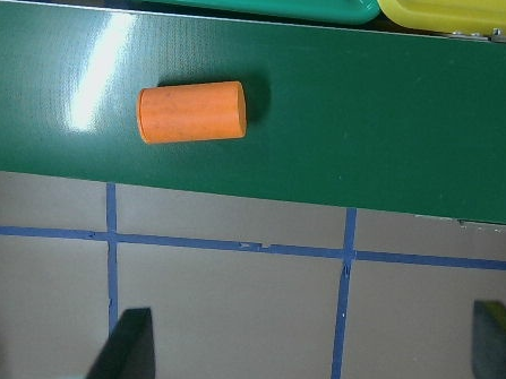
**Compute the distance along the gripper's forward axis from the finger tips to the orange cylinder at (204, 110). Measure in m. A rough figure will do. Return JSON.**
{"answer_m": 0.26}

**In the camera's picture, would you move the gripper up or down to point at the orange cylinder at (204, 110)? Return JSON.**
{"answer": "up"}

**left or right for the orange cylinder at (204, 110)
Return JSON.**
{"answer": "left"}

